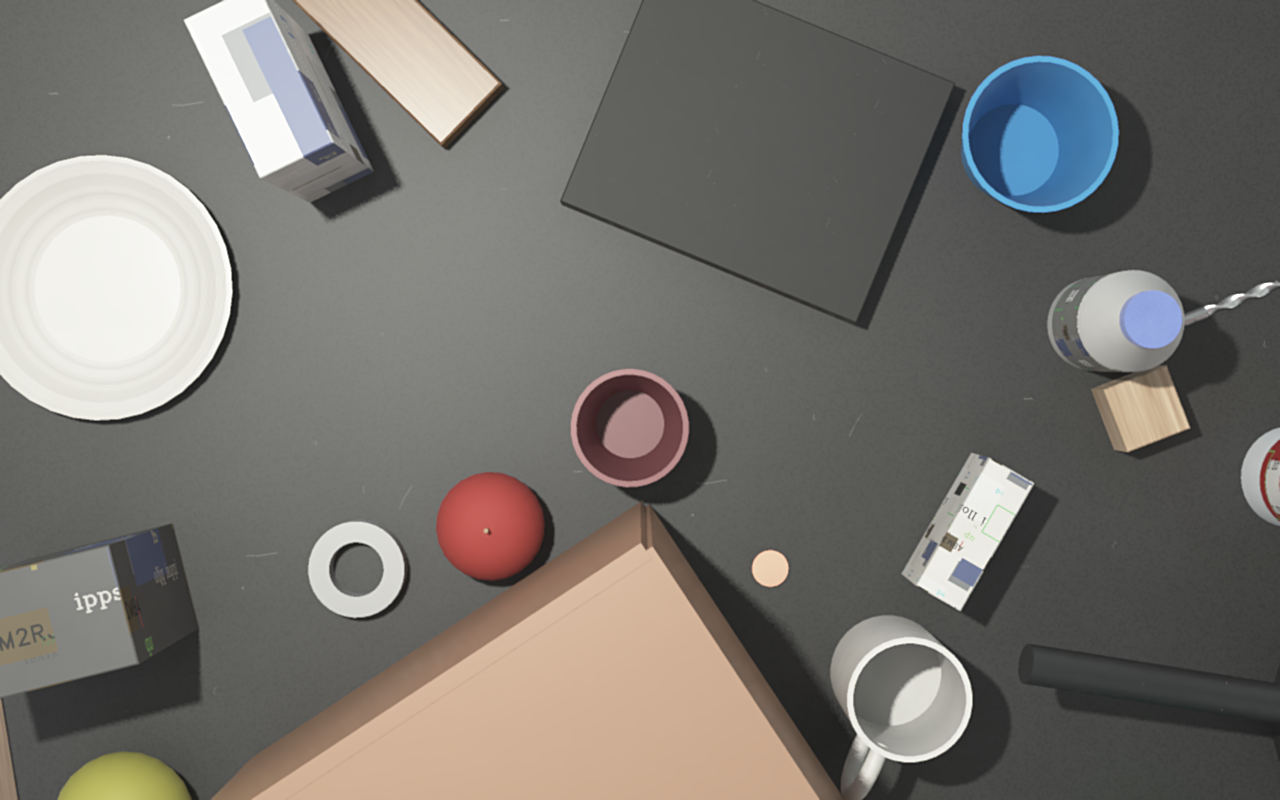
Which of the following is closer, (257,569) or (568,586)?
(568,586)

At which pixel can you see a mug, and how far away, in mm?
(896, 697), 1351 mm

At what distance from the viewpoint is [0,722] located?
201.5 centimetres

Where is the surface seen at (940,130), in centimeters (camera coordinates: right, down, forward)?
(17.7, -15.8, 135.0)

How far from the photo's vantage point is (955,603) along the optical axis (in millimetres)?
1279

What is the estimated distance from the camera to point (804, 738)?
4.446 feet

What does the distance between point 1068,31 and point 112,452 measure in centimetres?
61.4

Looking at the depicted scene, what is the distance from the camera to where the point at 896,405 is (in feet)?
4.436

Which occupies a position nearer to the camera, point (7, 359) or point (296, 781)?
point (296, 781)

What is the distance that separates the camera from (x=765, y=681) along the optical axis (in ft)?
4.398

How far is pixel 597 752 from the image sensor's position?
3.421 ft

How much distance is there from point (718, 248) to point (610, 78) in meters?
0.115

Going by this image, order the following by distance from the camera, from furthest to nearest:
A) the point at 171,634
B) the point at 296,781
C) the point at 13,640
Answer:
the point at 171,634, the point at 13,640, the point at 296,781

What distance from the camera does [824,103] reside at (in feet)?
4.317

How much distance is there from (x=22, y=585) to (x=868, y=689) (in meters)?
0.488

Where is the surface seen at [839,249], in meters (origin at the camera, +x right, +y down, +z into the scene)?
(0.114, -0.086, 1.317)

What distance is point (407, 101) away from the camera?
1324mm

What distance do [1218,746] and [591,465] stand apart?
41.4 centimetres
